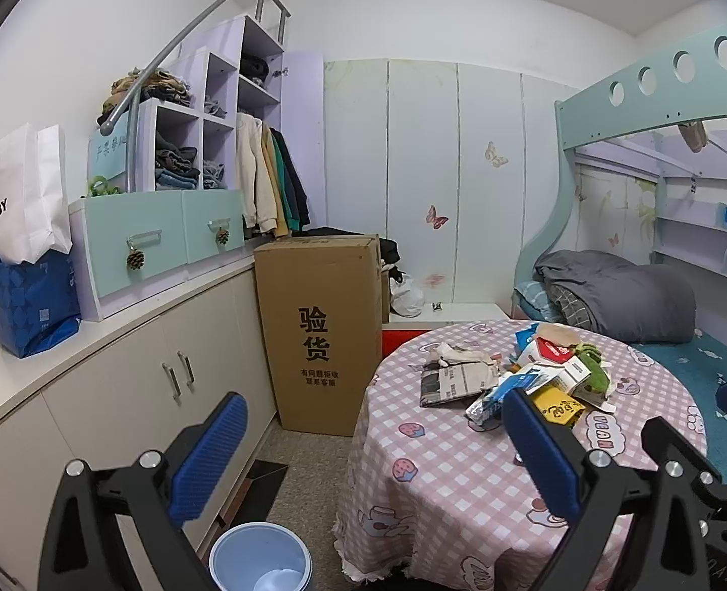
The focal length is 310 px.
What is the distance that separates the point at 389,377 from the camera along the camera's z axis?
1.525ft

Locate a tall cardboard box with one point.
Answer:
[319, 336]

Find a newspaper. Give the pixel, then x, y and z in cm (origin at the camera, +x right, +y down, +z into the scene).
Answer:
(453, 384), at (12.1, 11.9, 39.2)

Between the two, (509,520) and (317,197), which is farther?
(317,197)

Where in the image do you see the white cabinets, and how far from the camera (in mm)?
[134, 386], 535 mm

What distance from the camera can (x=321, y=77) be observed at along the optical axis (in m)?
1.439

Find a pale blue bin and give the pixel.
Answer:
(259, 566)

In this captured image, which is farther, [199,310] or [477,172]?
[477,172]

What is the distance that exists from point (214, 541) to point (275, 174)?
56.87 inches

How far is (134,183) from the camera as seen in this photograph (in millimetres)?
670

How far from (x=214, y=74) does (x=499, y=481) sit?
157.5 centimetres

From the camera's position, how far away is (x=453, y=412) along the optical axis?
371 millimetres

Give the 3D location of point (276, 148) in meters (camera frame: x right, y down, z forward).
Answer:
(-0.404, -0.682, 1.287)

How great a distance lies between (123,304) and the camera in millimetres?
623

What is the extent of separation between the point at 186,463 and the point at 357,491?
362 millimetres

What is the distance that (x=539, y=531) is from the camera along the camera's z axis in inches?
7.04

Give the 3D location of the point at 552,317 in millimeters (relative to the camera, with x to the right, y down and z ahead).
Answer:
(919, 103, 1316)

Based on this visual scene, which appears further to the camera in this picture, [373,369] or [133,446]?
[373,369]

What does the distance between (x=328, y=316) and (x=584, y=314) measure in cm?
105.1

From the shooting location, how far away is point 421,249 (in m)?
1.724

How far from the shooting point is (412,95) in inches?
58.00
